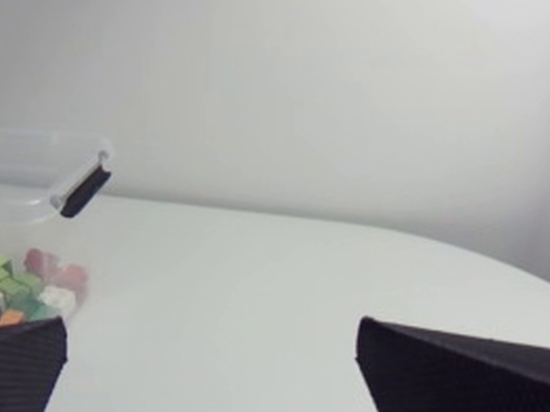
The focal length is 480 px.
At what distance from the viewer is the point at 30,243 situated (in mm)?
330

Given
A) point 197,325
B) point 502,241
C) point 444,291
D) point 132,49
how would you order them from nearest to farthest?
point 197,325, point 444,291, point 132,49, point 502,241

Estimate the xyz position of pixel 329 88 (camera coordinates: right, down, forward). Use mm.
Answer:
(85, -178, 709)

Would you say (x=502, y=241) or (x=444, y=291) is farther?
(x=502, y=241)

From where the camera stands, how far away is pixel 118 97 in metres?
0.715

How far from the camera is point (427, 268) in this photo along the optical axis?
0.664 metres

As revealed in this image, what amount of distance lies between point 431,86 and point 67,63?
1.901ft

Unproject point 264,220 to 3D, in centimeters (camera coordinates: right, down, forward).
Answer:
(-1.6, 2.3, 74.7)

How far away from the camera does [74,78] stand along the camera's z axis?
701mm

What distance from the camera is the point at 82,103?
71.9 cm

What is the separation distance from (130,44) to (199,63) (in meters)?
0.113

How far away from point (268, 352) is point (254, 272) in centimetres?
15.1

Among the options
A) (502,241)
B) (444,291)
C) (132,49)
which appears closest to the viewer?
(444,291)

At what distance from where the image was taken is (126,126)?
0.733 m

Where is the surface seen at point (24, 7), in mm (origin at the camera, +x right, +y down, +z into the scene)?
(-400, -329, 650)

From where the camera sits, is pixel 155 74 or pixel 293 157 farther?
pixel 293 157

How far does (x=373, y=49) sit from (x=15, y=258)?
1.874 feet

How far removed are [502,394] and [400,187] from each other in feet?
2.421

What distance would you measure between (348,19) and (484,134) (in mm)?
292

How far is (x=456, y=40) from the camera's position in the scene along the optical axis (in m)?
0.675

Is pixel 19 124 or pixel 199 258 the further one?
pixel 19 124

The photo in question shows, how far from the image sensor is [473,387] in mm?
64

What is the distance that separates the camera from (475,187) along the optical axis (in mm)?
770
